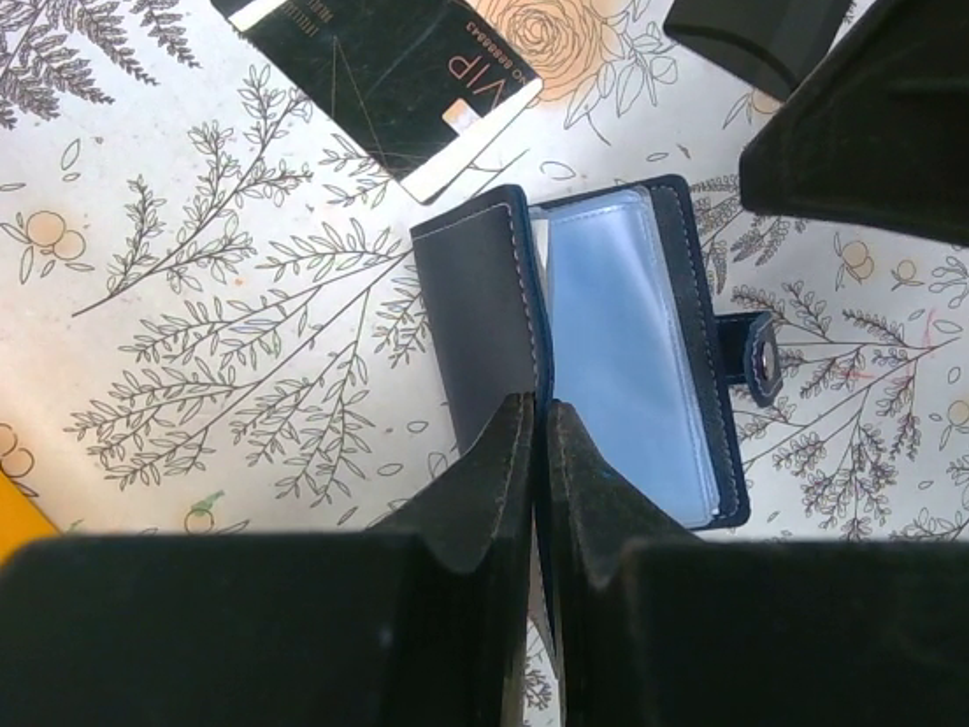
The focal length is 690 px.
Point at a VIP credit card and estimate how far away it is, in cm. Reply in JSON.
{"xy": [337, 0], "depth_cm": 20.0}
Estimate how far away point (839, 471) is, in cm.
23.5
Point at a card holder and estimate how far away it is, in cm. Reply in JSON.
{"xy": [574, 299], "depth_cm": 18.6}
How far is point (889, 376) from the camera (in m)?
0.24
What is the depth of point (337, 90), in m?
0.20
